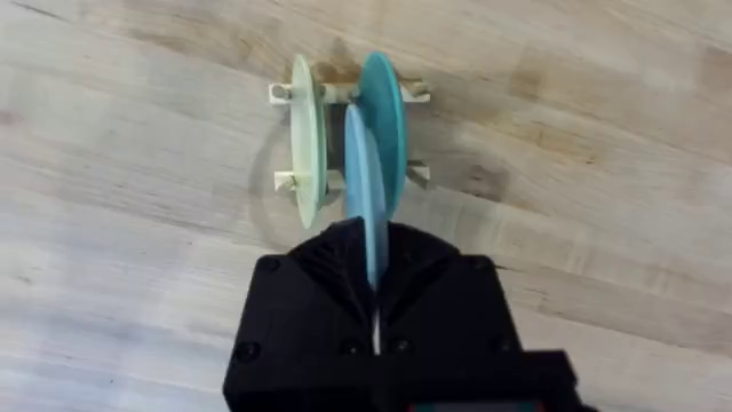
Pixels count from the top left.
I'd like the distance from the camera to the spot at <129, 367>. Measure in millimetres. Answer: 368
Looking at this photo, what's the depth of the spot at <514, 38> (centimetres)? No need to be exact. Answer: 35
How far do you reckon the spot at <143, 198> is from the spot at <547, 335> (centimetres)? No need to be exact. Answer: 38
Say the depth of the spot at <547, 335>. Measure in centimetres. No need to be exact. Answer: 40
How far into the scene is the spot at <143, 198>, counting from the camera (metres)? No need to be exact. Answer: 0.34
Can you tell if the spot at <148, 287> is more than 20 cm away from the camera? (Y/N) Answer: Y.
